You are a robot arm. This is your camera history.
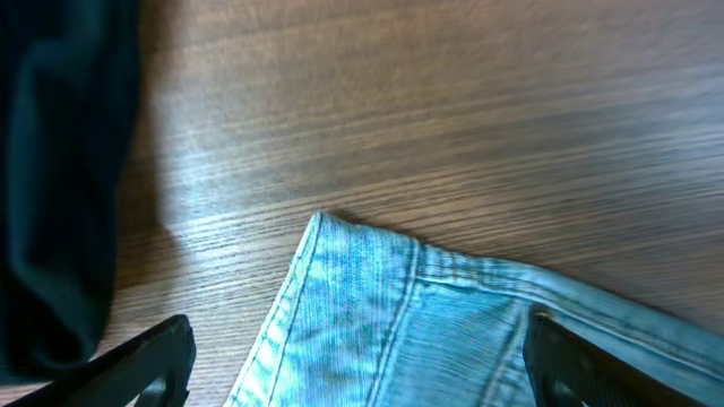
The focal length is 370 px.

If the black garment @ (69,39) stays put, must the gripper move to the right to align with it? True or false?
false

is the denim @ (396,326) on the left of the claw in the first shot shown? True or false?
false

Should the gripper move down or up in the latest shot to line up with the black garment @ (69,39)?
up

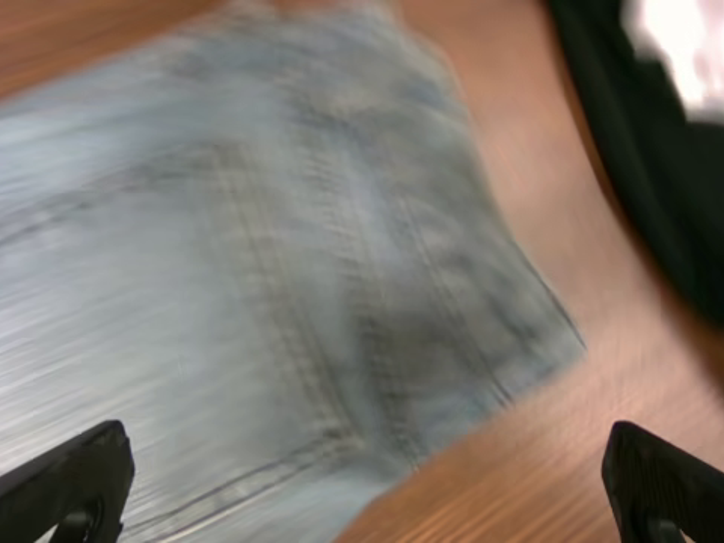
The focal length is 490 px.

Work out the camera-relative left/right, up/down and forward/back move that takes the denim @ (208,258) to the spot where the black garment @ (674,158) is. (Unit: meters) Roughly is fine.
right: 0.26, up: 0.06, forward: 0.06

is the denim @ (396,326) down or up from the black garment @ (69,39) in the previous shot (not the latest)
down

